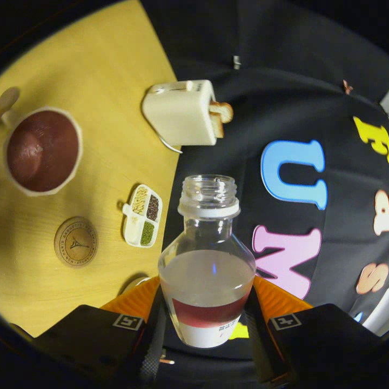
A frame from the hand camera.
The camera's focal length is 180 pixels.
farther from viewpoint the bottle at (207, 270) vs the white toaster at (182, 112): The white toaster
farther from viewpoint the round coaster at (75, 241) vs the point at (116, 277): The point at (116, 277)
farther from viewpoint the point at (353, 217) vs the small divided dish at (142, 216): The point at (353, 217)
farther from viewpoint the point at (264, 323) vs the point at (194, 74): The point at (194, 74)
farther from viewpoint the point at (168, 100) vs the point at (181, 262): The point at (168, 100)
